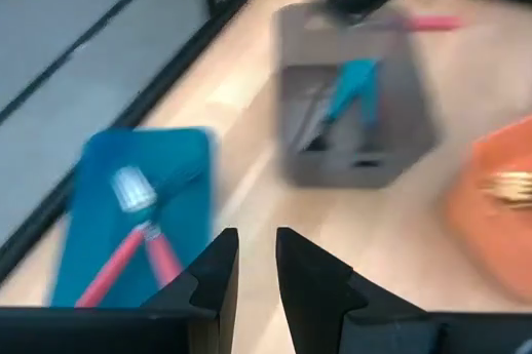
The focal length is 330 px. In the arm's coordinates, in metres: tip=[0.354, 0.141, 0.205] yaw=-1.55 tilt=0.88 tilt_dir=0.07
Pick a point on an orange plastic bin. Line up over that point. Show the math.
Orange plastic bin: pixel (499, 241)
Spot straight below the gripper: (252, 325)
Offset right in the image ≈ 0.197 m
Offset up in the image ≈ 0.051 m
Image right, in the arm's axes = (cos(yaw), sin(yaw)) = (cos(-1.55), sin(-1.55)) = (0.021, -1.000)
Image up, in the arm's axes = (-sin(yaw), cos(yaw)) = (1.000, 0.021)
Move = offset right × image right + offset up × image up = 0.197 × (0.021, -1.000) + 0.051 × (1.000, 0.021) = (0.055, -0.196) m
New position = tip + move = (0.354, 0.141) + (0.055, -0.196) = (0.409, -0.055) m
Distance to move = √(0.055² + (-0.196)²) = 0.204 m
Already lined up (within 0.02 m)? 0.204 ≥ 0.02, so no
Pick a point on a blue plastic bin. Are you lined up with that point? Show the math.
Blue plastic bin: pixel (150, 204)
Spot straight below the gripper: (252, 325)
Offset right in the image ≈ -0.102 m
Offset up in the image ≈ 0.117 m
Image right, in the arm's axes = (cos(yaw), sin(yaw)) = (cos(-1.55), sin(-1.55)) = (0.021, -1.000)
Image up, in the arm's axes = (-sin(yaw), cos(yaw)) = (1.000, 0.021)
Move = offset right × image right + offset up × image up = -0.102 × (0.021, -1.000) + 0.117 × (1.000, 0.021) = (0.115, 0.104) m
New position = tip + move = (0.354, 0.141) + (0.115, 0.104) = (0.469, 0.245) m
Distance to move = √(0.115² + 0.104²) = 0.155 m
Lined up (within 0.02 m)? 0.155 ≥ 0.02, so no
